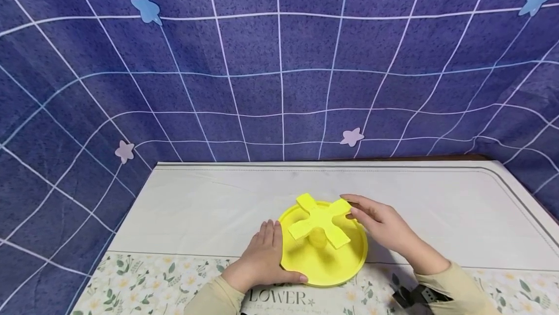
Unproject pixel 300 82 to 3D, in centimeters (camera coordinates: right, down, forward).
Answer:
(4.5, -17.4, 48.6)

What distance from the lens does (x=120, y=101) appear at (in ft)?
1.746

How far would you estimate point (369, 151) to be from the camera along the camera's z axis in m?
0.660

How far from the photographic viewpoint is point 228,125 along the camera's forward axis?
580 mm

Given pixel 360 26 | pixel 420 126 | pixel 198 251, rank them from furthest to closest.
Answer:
pixel 420 126
pixel 198 251
pixel 360 26

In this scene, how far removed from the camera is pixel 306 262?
18.76 inches

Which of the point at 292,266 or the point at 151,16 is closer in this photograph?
the point at 151,16

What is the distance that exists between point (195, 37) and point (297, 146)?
1.215 feet

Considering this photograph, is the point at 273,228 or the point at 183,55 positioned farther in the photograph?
the point at 273,228

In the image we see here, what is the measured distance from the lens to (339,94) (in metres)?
0.515

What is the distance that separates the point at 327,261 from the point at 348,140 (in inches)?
12.93

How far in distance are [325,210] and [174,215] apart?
15.06 inches

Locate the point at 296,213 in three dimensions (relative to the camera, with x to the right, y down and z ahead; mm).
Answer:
(40, 144, 544)

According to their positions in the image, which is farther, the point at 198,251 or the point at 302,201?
the point at 198,251

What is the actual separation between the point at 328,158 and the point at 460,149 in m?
0.367

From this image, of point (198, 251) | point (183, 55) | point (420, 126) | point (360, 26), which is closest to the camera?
point (360, 26)

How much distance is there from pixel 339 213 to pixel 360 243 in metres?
0.115

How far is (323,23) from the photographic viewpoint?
15.28 inches

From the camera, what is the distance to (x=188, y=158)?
2.323 feet

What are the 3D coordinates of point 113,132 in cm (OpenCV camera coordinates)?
(-40.4, -6.7, 56.5)

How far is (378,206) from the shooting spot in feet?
1.339

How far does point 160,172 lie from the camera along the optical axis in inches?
27.63

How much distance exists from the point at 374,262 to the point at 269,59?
0.488 meters
